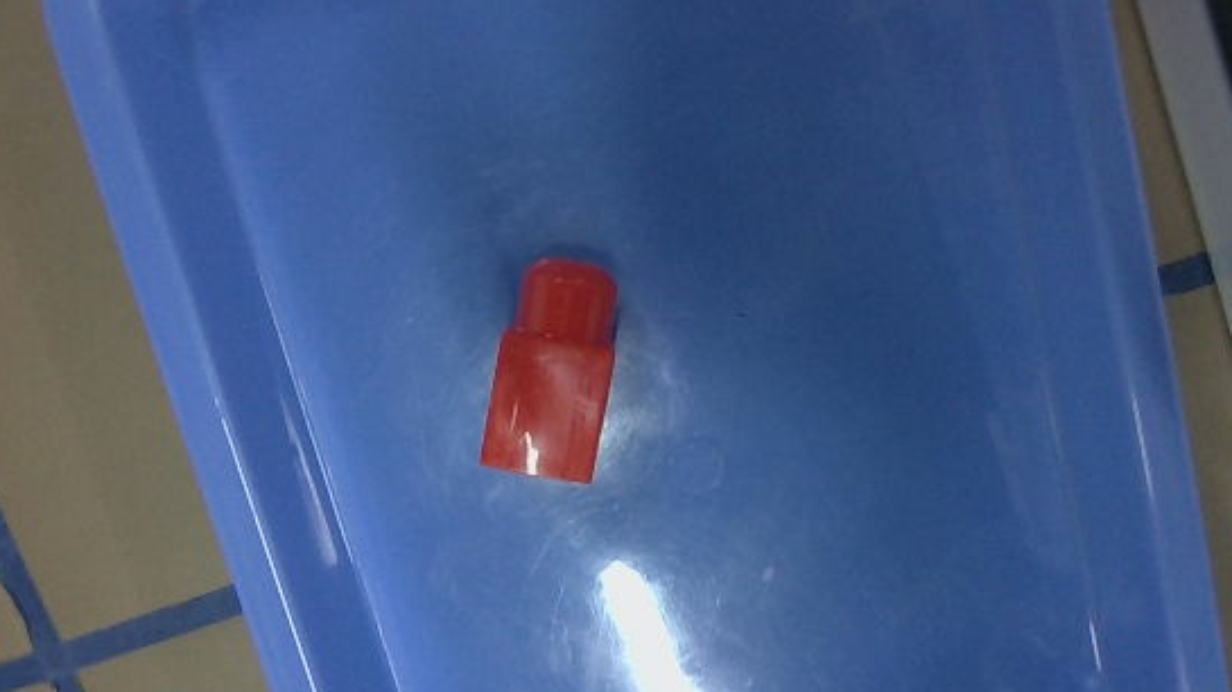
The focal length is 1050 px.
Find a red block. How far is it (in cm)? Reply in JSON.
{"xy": [550, 378], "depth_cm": 27.8}
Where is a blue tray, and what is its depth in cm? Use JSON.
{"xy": [240, 286], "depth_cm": 29.5}
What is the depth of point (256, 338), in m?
0.297
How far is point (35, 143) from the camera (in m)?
0.296
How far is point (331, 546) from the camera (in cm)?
31.1
